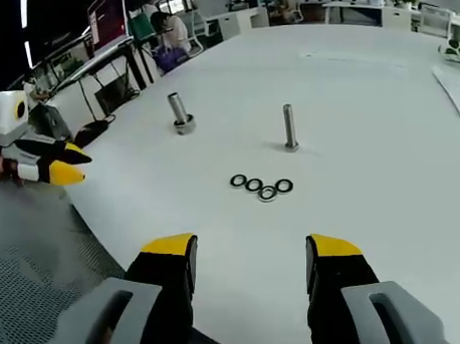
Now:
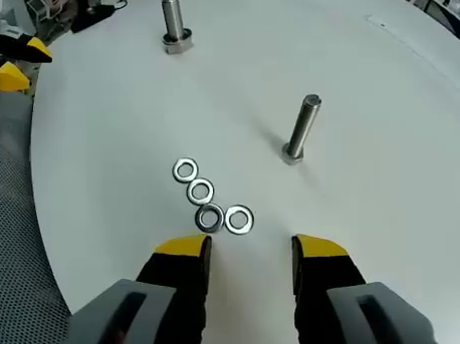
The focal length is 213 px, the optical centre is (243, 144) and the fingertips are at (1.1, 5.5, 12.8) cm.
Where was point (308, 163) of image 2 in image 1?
[304, 146]
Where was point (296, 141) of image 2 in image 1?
[290, 135]
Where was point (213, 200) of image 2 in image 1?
[263, 184]
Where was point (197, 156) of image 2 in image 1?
[239, 170]
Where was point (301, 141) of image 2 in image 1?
[292, 133]
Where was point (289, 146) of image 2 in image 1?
[288, 142]
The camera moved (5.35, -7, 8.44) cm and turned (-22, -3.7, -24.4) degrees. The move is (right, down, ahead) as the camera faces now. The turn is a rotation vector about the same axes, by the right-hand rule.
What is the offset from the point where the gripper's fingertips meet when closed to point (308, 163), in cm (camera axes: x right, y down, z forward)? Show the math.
Match in image 1: (304, 146)
Lens distortion: small
Corrected for the turn = (304, 146) rotated by (22, 3.7, 24.4) degrees = (334, 93)
Parallax in y = 93 − 163 = -70 px
Pixels from centre = 93 − 144 = -51 px
Depth = (focal length × move down − pixels from centre × move ahead) / parallax = (213 × (-7) − (-51) × 8.44) / (-70) = (-1491 − (-430.44)) / (-70) = -1060.56 / (-70) = 15.2 cm
Right of the camera ≈ 4.8 cm
Down from the camera ≈ 1.5 cm
From the fingertips = (right, down, depth) − fingertips = (4.8, 1.5, 15.2) − (1.1, 5.5, 12.8) = (3.7, -4.0, 2.4) cm
Between the fingers? no
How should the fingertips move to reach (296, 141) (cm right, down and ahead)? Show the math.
Match in image 1: (290, 135)
Lens distortion: small
Corrected for the turn = (290, 135) rotated by (22, 3.7, 24.4) degrees = (326, 76)
Parallax in y = 76 − 141 = -65 px
Pixels from centre = 76 − 144 = -68 px
Depth = (focal length × move down − pixels from centre × move ahead) / parallax = (213 × (-7) − (-68) × 8.44) / (-65) = (-1491 − (-573.92)) / (-65) = -917.08 / (-65) = 14.1 cm
Right of the camera = (x − centre x) × depth / focal length = (296 − 243) × 14.1 / 213 = 3.5 cm
Down from the camera = (y − centre y) × depth / focal length = (141 − 144) × 14.1 / 213 = -0.2 cm
From the fingertips = (right, down, depth) − fingertips = (3.5, -0.2, 14.1) − (1.1, 5.5, 12.8) = (2.4, -5.7, 1.3) cm
Between the fingers? no
